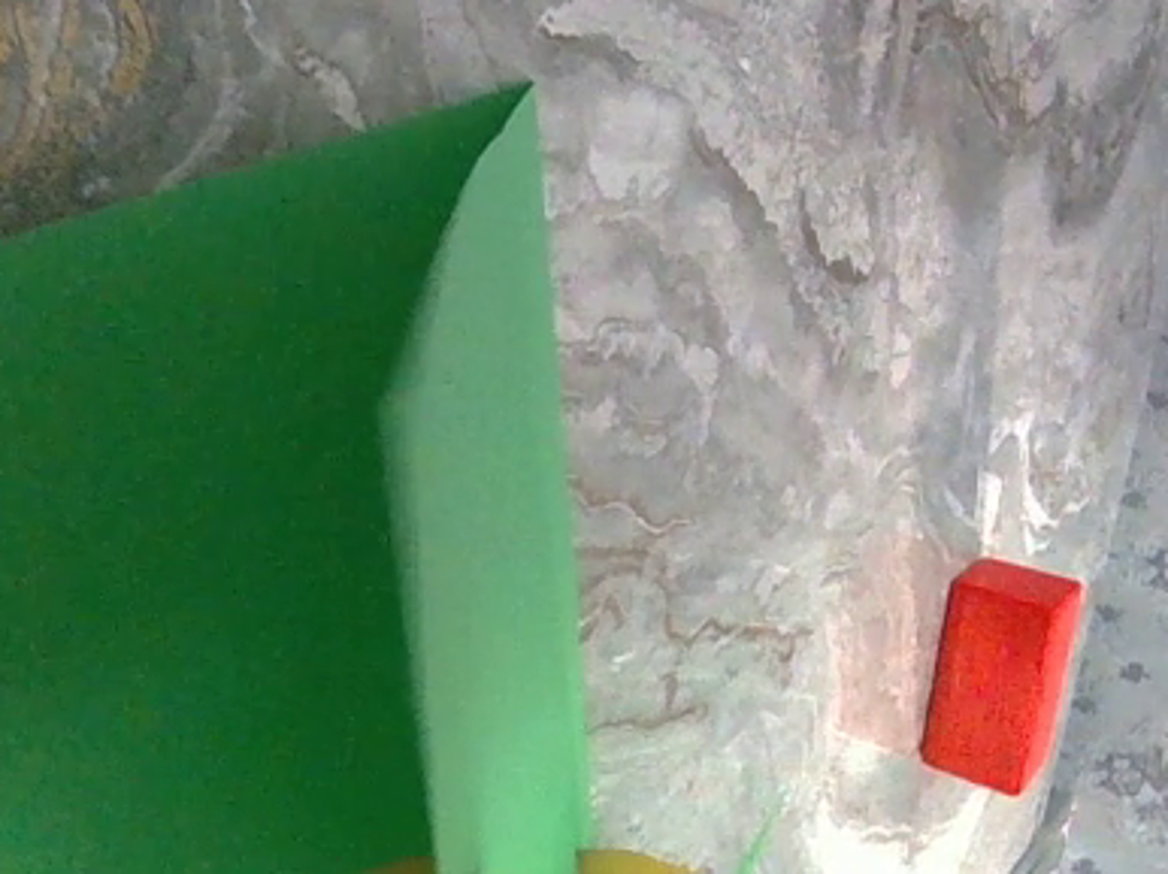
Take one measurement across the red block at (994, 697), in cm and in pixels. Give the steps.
True size ≈ 6.4 cm
Opposite edges: (976, 780), (1023, 567)
Size in pixels = √((1023 − 976)² + (780 − 567)²) = 218 px
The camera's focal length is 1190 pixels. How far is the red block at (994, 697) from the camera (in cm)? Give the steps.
Distance = focal length × true size ÷ size in pixels = 1190 × 6.4 ÷ 218 = 34.9 cm
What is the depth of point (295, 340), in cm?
11.1
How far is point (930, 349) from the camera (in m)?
0.279
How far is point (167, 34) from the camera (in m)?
0.102
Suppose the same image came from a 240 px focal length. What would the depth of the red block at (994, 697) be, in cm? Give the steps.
Distance = focal length × true size ÷ size in pixels = 240 × 6.4 ÷ 218 = 7.0 cm
